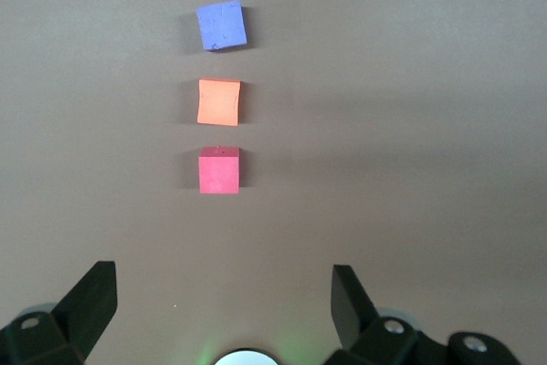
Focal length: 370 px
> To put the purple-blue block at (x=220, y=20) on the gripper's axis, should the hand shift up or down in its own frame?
Move up.
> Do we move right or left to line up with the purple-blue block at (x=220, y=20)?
Left.
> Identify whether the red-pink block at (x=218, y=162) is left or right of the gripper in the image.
Left, judging by the image.
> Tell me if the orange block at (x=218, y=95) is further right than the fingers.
No.
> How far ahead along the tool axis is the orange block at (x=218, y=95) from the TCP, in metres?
0.38 metres forward.
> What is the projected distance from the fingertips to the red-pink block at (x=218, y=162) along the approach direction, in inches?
Roughly 15 inches ahead of the tips.
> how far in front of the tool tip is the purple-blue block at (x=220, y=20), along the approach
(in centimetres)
Approximately 36 centimetres.
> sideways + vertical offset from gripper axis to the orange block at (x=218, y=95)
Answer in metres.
Move 0.03 metres left and 0.10 metres up.
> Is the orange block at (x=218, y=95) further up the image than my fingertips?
Yes.
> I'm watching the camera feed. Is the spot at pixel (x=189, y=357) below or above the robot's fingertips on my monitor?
In the camera image, the spot at pixel (x=189, y=357) is below the robot's fingertips.
